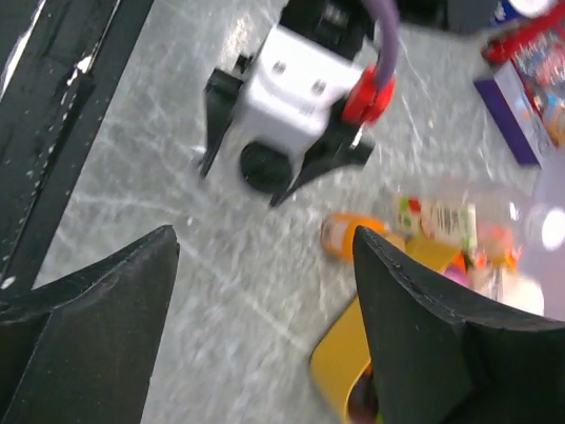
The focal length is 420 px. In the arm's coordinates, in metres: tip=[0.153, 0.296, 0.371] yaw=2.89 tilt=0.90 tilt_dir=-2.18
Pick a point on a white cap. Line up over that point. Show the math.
White cap: pixel (547, 224)
Going straight down, the gripper lands at: (150, 186)
Gap right in the picture ≈ 0.359 m
Gap up in the picture ≈ -0.036 m
Picture right, in the arm's axes = (cos(yaw), sin(yaw)) = (cos(2.89), sin(2.89)) = (-0.969, 0.249)
Picture up, in the arm's axes = (-sin(yaw), cos(yaw)) = (-0.249, -0.969)
Move = gap right × picture right + gap up × picture up = 0.359 × (-0.969, 0.249) + (-0.036) × (-0.249, -0.969) = (-0.339, 0.124) m
Goal = tip + move = (0.153, 0.296) + (-0.339, 0.124) = (-0.186, 0.420) m
Distance to move = √((-0.339)² + 0.124²) = 0.361 m
Lined up to begin with (within 0.02 m)? 0.361 ≥ 0.02, so no
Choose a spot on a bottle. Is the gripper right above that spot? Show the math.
Bottle: pixel (486, 218)
Going straight down, the gripper lands at: (150, 186)
Gap right in the picture ≈ 0.342 m
Gap up in the picture ≈ -0.035 m
Picture right, in the arm's axes = (cos(yaw), sin(yaw)) = (cos(2.89), sin(2.89)) = (-0.969, 0.249)
Picture up, in the arm's axes = (-sin(yaw), cos(yaw)) = (-0.249, -0.969)
Move = gap right × picture right + gap up × picture up = 0.342 × (-0.969, 0.249) + (-0.035) × (-0.249, -0.969) = (-0.323, 0.119) m
Goal = tip + move = (0.153, 0.296) + (-0.323, 0.119) = (-0.170, 0.415) m
Distance to move = √((-0.323)² + 0.119²) = 0.344 m
Lined up (within 0.02 m)? 0.344 ≥ 0.02, so no
